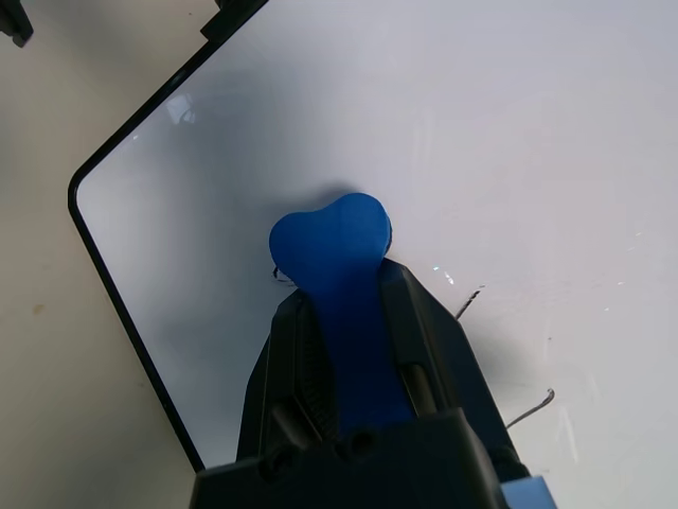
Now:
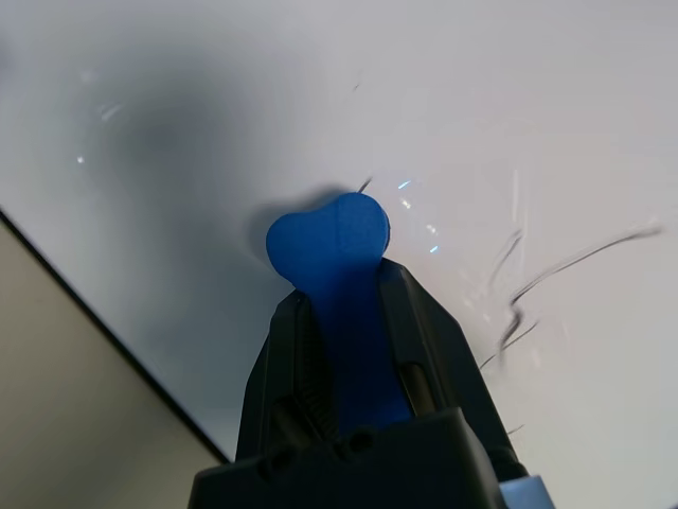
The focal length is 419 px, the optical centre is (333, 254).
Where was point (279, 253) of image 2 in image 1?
moved
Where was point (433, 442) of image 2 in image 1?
on the gripper
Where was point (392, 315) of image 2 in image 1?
on the gripper
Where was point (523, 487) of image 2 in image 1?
on the gripper
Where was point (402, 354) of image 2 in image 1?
on the gripper
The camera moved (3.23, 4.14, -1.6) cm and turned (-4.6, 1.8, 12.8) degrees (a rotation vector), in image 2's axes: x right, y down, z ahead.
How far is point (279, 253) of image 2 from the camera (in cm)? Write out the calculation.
Same point in image 1: it moved, so can't triangulate
Depth by eye ≈ 12.3 cm
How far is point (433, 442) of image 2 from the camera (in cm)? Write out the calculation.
Same point in image 1: it moves with the camera, so can't triangulate
Depth by eye ≈ 6.1 cm
